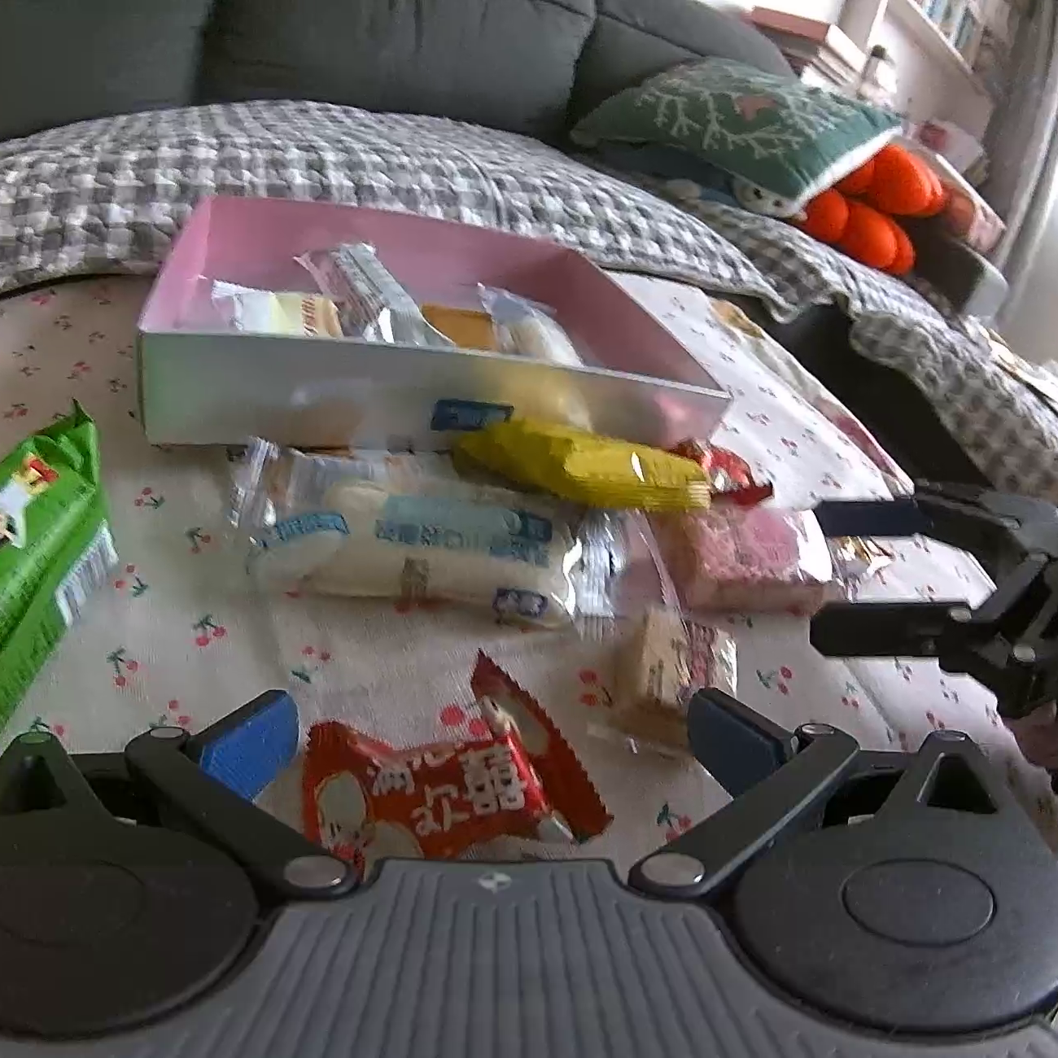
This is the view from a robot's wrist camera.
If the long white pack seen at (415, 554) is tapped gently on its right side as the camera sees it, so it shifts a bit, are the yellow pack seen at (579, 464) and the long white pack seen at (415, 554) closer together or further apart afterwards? further apart
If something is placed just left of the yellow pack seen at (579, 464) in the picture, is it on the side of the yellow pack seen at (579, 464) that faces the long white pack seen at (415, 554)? yes
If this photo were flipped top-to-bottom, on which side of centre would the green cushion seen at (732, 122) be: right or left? right
